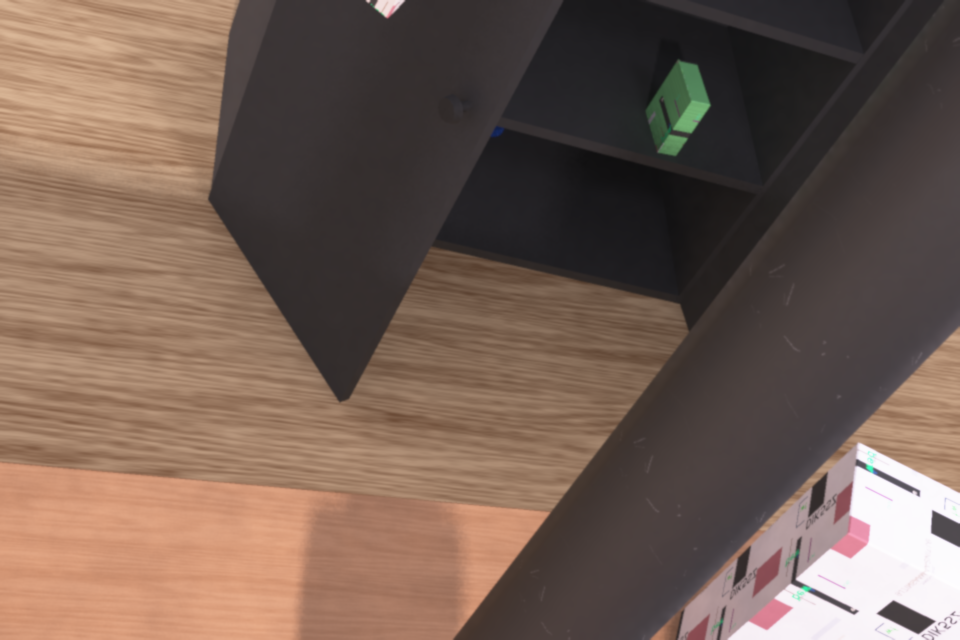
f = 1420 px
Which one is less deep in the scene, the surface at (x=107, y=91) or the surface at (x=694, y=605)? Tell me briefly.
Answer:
The surface at (x=694, y=605) is in front.
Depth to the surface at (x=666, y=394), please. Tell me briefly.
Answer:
42.9 cm, roughly.
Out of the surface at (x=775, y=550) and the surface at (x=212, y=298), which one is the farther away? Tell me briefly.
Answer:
The surface at (x=212, y=298) is more distant.
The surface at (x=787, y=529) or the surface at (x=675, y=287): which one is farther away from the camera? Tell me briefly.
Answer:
The surface at (x=675, y=287) is further.
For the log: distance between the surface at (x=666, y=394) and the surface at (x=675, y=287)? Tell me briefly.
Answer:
About 158.9 cm.
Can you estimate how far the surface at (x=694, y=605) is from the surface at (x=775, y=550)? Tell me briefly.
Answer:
That's roughly 10.6 cm.
